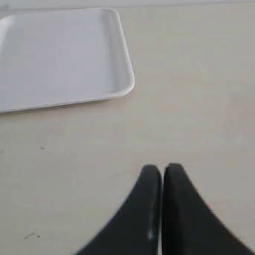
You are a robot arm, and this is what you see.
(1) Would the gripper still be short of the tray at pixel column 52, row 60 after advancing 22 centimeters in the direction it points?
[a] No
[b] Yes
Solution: b
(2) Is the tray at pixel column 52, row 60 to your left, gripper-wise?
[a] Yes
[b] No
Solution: a
